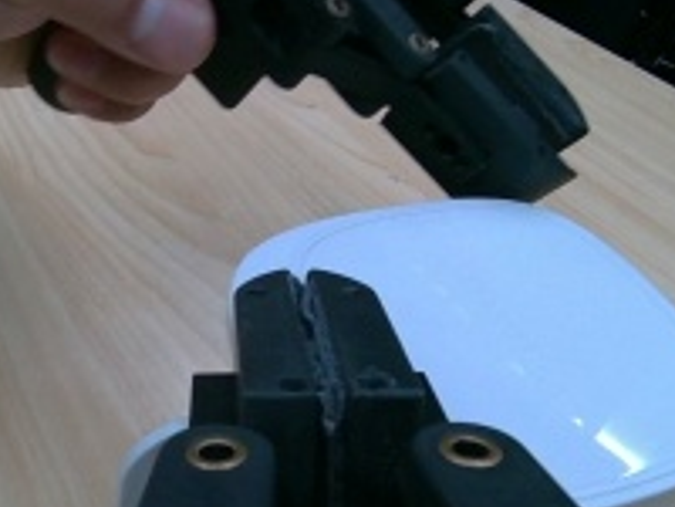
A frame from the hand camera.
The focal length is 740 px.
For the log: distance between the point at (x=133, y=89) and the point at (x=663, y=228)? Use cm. Just about 29.0 cm.
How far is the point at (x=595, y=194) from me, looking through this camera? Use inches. I'd say 15.9 in.
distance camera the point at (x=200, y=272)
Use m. Looks like 0.302 m.
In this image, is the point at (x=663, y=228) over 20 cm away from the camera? yes
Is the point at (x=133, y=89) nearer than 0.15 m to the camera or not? no
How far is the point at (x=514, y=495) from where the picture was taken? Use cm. Around 6.6 cm.
